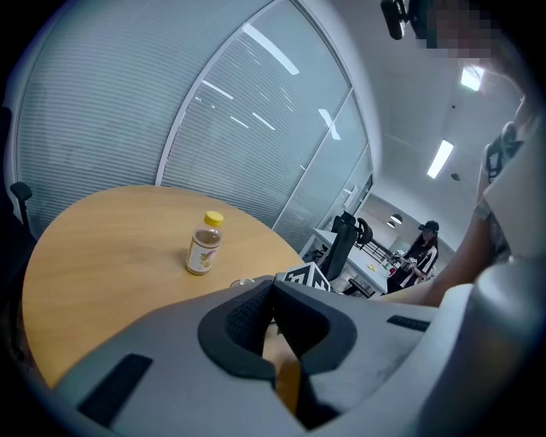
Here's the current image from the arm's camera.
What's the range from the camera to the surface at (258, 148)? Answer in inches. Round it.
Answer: About 34 in
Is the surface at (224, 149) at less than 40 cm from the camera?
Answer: No
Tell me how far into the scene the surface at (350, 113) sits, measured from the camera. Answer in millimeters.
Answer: About 1132 mm
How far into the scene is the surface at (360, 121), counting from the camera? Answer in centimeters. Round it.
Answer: About 130 cm
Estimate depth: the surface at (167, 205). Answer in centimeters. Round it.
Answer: About 49 cm
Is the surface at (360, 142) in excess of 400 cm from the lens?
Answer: No
